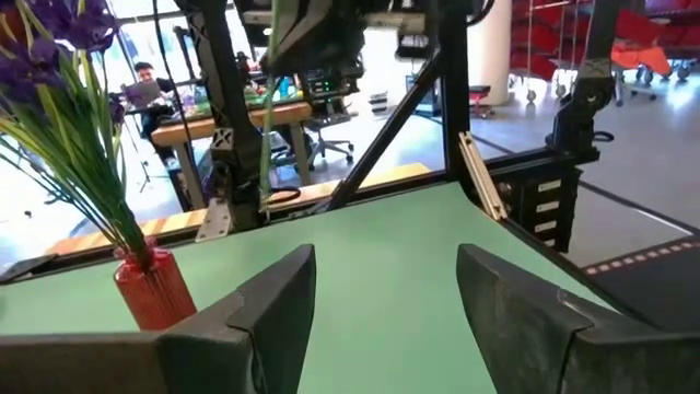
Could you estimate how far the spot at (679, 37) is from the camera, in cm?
342 centimeters.
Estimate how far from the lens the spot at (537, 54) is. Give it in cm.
402 centimeters.
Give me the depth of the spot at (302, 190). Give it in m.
0.67 meters.
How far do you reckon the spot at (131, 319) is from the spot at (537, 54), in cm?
468 centimeters.
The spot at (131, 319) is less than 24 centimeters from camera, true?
No.
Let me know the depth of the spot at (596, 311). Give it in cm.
6 centimeters.
